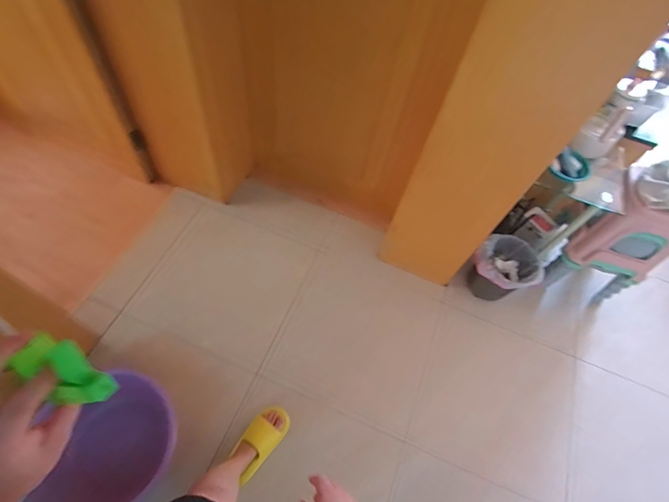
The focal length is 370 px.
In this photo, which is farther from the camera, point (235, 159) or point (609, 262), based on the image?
point (235, 159)

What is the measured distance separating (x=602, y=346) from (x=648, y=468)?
1.627 ft

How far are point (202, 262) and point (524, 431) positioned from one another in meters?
1.51

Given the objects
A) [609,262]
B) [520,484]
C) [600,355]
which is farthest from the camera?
[600,355]

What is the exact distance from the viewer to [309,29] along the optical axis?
1.34m

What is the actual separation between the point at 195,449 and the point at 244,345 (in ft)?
1.30

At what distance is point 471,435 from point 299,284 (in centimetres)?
92.0

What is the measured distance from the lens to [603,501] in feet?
4.60

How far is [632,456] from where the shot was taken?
1466 mm

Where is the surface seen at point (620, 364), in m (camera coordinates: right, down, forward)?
(1.281, 0.508, 1.678)

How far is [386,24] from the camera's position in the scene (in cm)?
119.7

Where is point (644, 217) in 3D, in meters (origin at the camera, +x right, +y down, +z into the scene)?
(1.129, -0.120, 1.362)

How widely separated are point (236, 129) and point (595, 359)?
6.546 feet

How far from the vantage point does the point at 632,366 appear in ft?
5.45

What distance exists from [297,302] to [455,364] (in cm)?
74.2

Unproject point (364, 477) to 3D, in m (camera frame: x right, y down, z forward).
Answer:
(0.110, 0.815, 1.349)

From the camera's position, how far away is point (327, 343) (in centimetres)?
163.7

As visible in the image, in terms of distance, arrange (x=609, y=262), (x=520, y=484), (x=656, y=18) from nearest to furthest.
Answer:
(x=656, y=18) < (x=520, y=484) < (x=609, y=262)

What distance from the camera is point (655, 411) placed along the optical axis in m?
1.53

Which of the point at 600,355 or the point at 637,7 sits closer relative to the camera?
the point at 637,7

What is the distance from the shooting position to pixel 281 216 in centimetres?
200.7

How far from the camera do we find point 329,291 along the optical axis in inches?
66.73

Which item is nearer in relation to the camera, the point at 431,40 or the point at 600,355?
the point at 431,40
